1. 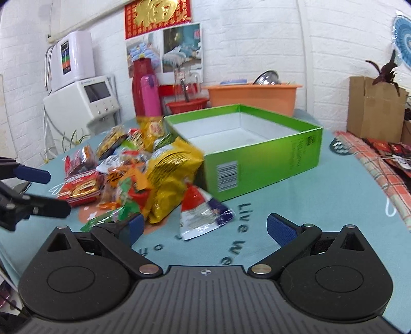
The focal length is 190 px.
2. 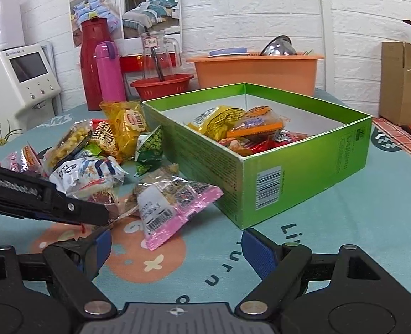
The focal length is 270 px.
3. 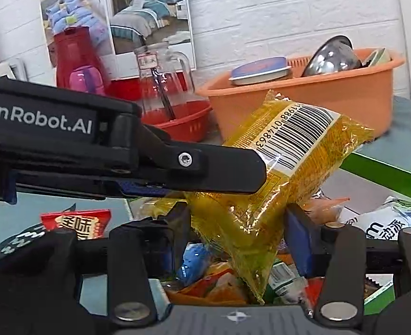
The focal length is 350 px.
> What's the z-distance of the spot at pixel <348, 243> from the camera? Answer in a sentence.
From the viewpoint of this photo, the spot at pixel <348, 243> is 8.4cm away.
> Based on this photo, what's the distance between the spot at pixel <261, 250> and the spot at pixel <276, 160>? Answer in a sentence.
The spot at pixel <261, 250> and the spot at pixel <276, 160> are 3.7cm apart.
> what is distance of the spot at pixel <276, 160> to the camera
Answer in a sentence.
From the lens, the spot at pixel <276, 160> is about 14.3cm away.
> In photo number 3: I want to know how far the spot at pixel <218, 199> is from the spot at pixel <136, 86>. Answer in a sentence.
distance from the spot at pixel <218, 199> to the spot at pixel <136, 86> is roughly 69.1cm
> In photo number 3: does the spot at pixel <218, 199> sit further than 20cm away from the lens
no
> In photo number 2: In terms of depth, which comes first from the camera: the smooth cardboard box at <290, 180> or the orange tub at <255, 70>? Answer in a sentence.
Comparing the smooth cardboard box at <290, 180> with the orange tub at <255, 70>, the nearer to the camera is the smooth cardboard box.
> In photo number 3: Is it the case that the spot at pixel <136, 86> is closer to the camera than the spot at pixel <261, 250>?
no
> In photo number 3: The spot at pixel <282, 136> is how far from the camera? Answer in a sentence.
The depth of the spot at pixel <282, 136> is 14.7cm.
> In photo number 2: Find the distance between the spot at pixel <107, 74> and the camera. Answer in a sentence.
The estimated depth of the spot at pixel <107, 74> from the camera is 63.1cm.
